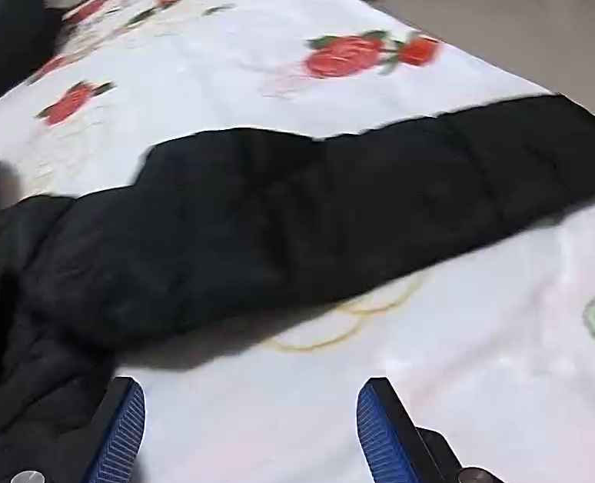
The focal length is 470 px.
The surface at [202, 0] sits 72 cm from the camera.
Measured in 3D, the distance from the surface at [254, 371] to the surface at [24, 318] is 18 cm.
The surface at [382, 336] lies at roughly 24 cm from the camera.
